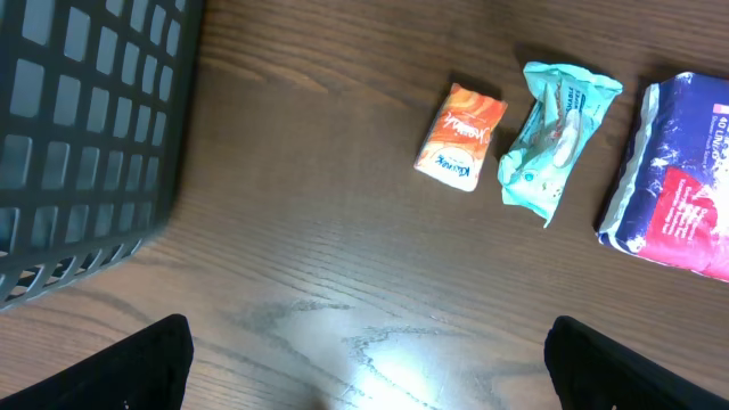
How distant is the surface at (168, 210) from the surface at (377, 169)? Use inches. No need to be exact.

8 inches

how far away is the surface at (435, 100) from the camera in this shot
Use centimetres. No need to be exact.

32 centimetres

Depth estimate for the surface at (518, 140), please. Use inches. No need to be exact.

12 inches

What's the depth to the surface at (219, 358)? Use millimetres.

344 millimetres

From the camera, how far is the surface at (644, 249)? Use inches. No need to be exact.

10 inches

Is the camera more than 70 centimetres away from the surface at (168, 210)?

nope

